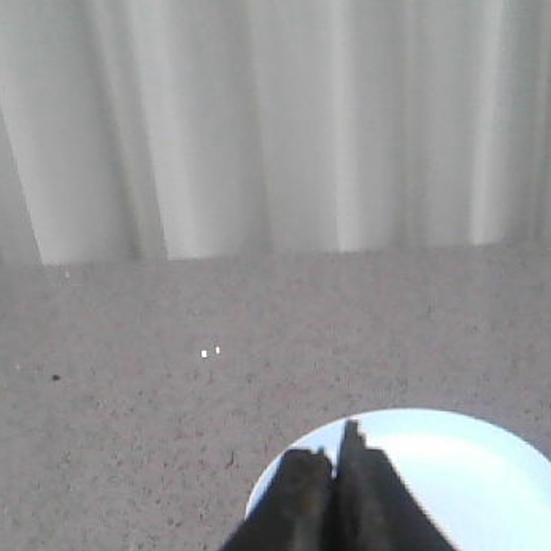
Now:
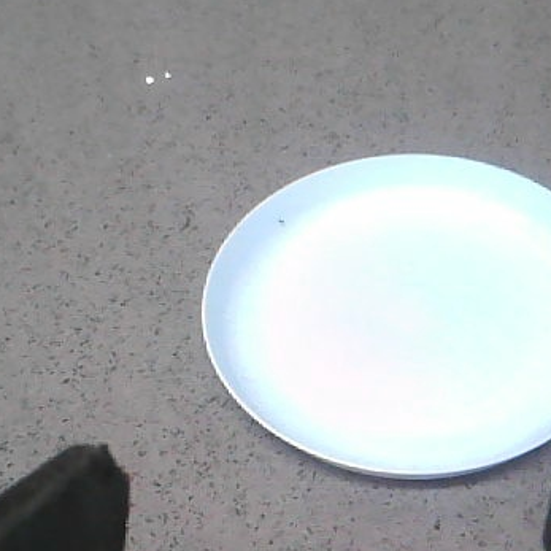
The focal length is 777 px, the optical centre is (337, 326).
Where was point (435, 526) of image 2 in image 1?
out of view
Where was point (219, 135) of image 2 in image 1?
[258, 395]
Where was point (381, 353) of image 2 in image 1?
out of view
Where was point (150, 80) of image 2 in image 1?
[204, 353]
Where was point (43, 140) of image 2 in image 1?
[118, 399]
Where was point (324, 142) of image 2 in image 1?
[341, 400]
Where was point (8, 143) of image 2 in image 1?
[90, 401]
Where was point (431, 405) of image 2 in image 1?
out of view
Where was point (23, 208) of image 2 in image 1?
[100, 451]
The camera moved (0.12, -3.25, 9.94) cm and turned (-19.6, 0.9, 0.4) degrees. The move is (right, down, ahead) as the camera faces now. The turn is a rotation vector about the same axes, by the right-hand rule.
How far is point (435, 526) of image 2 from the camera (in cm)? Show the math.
In image 1: out of view, so can't triangulate
Depth ≈ 29.3 cm
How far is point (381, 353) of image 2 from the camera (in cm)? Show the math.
In image 1: out of view, so can't triangulate
Depth ≈ 34.6 cm
